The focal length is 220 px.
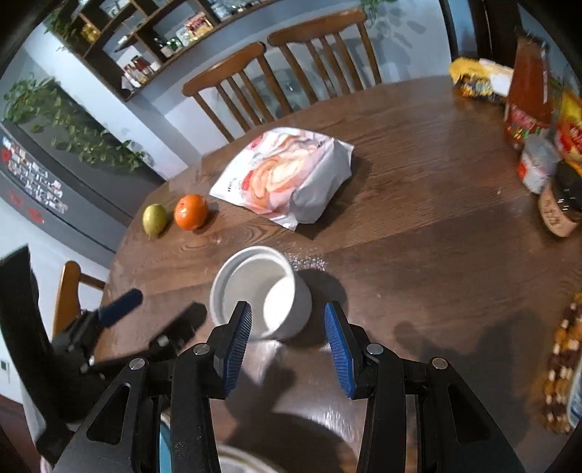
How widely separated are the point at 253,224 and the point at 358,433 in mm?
277

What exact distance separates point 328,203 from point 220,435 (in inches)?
12.28

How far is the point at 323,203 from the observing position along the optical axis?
0.787 feet

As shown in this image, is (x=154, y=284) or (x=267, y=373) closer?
(x=267, y=373)

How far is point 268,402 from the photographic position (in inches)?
7.42

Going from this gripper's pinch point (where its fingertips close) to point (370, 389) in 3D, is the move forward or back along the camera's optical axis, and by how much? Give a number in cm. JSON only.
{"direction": "back", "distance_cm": 6.4}

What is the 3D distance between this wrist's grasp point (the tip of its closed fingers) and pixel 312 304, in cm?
8.8

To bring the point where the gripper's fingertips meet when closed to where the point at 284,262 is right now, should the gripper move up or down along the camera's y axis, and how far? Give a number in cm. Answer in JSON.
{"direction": "up", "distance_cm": 2.6}

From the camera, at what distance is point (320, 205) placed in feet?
0.782

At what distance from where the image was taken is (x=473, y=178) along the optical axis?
0.188m

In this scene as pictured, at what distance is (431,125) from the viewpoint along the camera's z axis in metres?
0.245

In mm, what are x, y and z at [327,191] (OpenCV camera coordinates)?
(41, -63, 235)

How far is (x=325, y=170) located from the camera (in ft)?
0.721

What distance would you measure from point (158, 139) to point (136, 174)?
278mm

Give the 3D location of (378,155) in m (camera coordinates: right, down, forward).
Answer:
(0.118, -0.124, 0.262)

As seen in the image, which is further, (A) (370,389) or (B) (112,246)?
(B) (112,246)

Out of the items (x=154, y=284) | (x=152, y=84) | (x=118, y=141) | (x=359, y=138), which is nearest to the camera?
(x=359, y=138)

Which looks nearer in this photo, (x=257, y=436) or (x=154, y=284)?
(x=257, y=436)

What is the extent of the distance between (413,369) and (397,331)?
0.377 ft

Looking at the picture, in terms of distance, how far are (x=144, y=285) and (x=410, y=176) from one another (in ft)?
1.581

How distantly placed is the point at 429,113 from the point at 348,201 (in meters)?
0.219

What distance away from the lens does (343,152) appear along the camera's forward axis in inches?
9.08

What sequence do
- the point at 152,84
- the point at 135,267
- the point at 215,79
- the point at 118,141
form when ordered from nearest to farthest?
the point at 135,267
the point at 215,79
the point at 152,84
the point at 118,141

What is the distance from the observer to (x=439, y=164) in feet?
0.712

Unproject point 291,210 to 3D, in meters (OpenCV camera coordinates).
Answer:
(0.002, -0.039, 0.223)

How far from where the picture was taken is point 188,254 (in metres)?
0.344

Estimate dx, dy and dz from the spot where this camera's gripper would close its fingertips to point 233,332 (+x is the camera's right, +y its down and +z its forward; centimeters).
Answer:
(-2.5, 0.0, -3.8)
